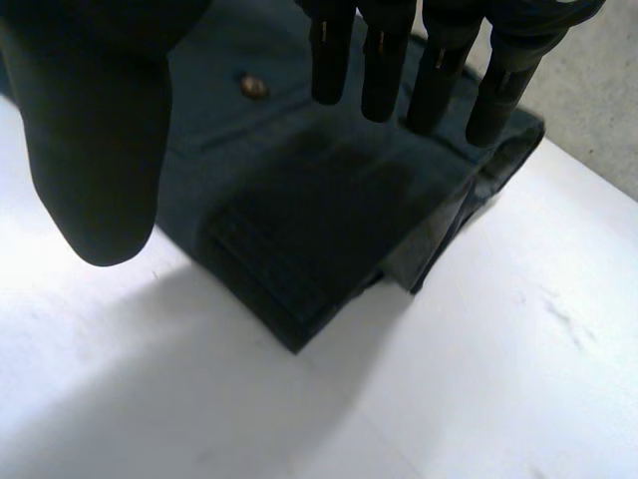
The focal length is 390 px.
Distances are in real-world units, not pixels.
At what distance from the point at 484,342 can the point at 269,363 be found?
4.62 inches

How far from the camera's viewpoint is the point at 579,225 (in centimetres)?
36.1

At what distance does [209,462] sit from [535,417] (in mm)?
149

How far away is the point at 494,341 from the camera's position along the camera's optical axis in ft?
0.67

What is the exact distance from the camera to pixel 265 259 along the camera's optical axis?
17.5cm

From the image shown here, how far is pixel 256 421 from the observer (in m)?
0.13

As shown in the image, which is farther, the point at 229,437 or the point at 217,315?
the point at 217,315

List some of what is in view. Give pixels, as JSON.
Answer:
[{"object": "trousers", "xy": [299, 230]}, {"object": "metal rivet", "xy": [253, 86]}]

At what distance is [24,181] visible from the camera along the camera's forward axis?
15.8cm

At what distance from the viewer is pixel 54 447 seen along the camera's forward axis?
0.11m

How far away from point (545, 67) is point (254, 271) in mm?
536

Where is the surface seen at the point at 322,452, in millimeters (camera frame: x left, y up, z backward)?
(-2, -73, -132)

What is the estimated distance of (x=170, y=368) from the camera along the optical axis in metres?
0.13

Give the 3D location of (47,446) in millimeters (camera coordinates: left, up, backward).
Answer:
(73, -57, -105)

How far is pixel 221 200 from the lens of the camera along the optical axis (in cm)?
19.1

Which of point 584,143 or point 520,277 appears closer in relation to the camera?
point 520,277

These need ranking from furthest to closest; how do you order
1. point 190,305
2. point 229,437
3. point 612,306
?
point 612,306
point 190,305
point 229,437

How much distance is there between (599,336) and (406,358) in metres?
0.16
